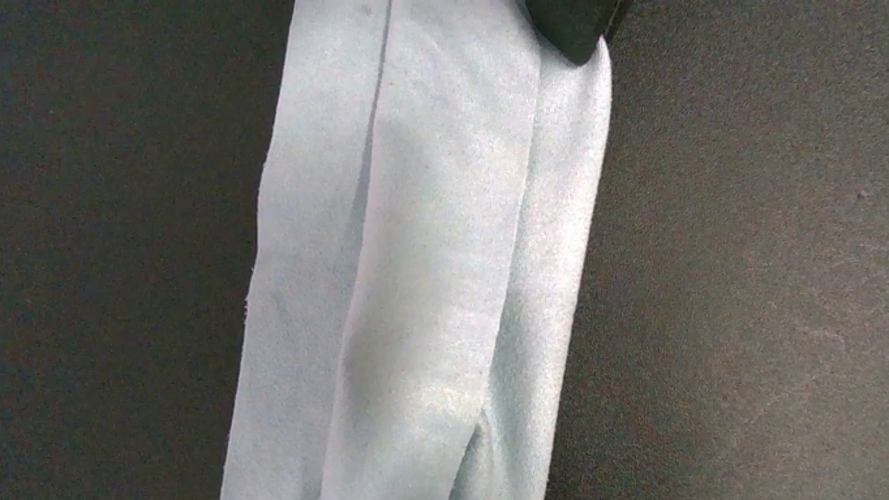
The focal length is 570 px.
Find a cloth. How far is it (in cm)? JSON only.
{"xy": [436, 159], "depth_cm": 9.7}
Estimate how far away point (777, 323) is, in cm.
9.9
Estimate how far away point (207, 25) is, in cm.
10.5
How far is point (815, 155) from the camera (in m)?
0.10
